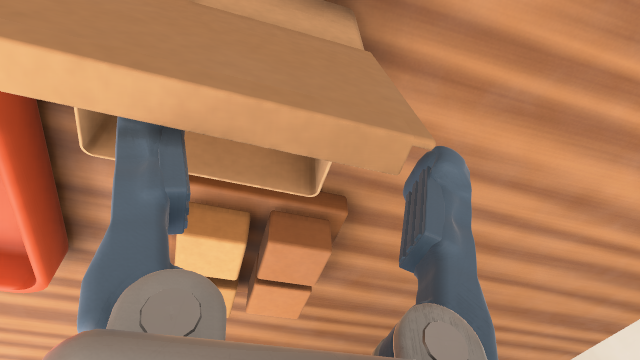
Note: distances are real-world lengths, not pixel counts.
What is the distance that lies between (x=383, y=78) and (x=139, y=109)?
0.082 m

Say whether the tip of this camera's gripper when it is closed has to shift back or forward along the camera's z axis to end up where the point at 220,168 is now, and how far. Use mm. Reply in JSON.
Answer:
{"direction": "forward", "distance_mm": 98}

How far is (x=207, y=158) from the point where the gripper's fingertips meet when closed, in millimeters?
118

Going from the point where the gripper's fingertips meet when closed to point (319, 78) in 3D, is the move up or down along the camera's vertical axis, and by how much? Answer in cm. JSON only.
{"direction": "up", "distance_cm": 1.8}

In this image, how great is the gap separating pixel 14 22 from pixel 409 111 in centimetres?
9.7

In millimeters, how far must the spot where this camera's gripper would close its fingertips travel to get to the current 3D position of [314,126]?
33

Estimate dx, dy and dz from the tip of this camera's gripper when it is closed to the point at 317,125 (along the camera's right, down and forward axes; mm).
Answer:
(4, -1, -32)

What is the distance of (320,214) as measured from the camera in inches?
12.14

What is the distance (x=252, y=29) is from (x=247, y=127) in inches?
2.66

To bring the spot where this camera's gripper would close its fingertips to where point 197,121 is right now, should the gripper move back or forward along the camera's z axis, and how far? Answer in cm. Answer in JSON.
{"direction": "back", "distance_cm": 3.5}

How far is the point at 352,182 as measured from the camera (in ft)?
1.035

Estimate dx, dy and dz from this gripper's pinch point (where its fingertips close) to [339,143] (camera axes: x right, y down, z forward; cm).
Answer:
(0.9, 0.3, -2.9)

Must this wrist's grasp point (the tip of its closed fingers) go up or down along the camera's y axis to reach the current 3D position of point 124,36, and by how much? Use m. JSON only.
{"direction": "up", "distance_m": 0.024}

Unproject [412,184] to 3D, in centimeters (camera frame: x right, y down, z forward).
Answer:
(3.0, 0.1, 12.4)

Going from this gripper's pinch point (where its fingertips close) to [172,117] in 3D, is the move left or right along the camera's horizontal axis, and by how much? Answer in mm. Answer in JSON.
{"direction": "left", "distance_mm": 29}

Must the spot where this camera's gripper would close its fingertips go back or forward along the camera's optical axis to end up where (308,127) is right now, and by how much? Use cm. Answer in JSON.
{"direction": "back", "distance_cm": 3.2}

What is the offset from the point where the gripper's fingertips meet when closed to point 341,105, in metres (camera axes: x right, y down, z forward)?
(0.010, -0.007, -0.025)

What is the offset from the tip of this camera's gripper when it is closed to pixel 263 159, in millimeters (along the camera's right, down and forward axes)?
(-31, -1, 115)

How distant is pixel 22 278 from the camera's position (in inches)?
13.16

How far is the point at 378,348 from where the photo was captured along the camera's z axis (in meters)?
0.083
